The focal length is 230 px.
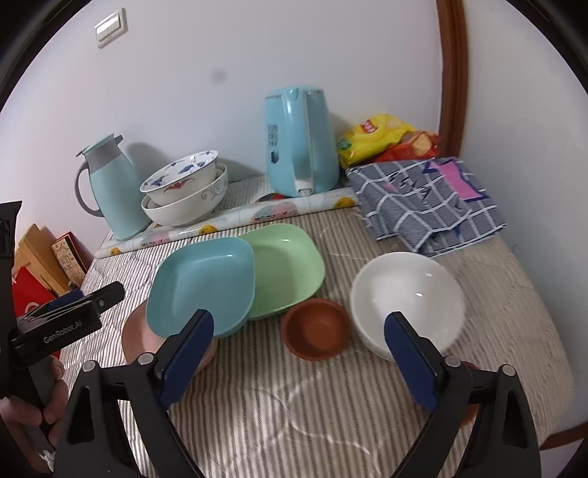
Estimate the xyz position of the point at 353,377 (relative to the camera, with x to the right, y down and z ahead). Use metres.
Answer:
(0.058, 0.133, 0.206)

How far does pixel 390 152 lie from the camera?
0.41 meters

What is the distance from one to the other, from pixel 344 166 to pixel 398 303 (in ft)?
1.00

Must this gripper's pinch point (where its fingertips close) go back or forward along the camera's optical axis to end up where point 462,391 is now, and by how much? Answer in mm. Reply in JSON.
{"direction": "back", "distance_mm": 80}

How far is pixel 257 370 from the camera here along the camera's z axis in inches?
8.76

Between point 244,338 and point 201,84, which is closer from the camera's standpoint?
point 244,338

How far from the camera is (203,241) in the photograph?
0.29 m

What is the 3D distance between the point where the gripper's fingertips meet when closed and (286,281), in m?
0.17

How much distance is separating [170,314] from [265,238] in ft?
0.58

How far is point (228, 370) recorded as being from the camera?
8.79 inches

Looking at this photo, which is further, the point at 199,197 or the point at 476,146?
the point at 476,146

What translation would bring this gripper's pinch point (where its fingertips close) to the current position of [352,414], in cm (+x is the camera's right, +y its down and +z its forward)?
(5.2, 12.6, 4.8)

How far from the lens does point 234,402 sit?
0.20 metres

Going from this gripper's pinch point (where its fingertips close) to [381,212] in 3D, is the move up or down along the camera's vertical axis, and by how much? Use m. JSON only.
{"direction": "up", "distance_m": 0.092}

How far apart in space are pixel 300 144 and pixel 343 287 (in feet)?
0.68

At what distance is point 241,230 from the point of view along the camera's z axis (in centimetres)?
38.7

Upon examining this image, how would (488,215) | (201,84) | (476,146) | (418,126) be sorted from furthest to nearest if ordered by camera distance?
(418,126), (476,146), (201,84), (488,215)

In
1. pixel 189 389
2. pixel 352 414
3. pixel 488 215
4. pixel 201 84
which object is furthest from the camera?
pixel 201 84

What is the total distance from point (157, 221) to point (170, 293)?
0.606 feet

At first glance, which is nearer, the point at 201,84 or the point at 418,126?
the point at 201,84

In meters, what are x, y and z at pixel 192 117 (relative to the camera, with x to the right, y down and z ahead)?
(-0.240, -0.299, 0.405)

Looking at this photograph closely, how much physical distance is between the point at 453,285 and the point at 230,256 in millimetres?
266

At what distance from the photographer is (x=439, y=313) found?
0.20 meters

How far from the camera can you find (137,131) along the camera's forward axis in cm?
38.6

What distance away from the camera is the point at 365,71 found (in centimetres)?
38.1

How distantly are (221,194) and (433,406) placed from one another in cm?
42.6

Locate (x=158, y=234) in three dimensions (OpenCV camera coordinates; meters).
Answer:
(-0.276, -0.031, 0.383)
